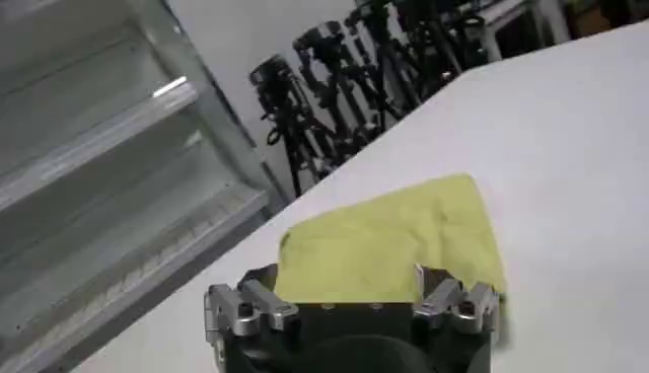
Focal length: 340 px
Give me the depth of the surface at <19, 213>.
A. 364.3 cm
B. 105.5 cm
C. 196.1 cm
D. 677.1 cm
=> B
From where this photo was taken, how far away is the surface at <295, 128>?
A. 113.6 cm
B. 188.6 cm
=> A
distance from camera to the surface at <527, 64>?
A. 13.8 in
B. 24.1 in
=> B
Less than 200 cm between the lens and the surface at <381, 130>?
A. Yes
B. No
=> A
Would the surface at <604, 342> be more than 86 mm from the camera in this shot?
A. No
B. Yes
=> B
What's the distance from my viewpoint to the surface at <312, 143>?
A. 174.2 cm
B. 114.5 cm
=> B
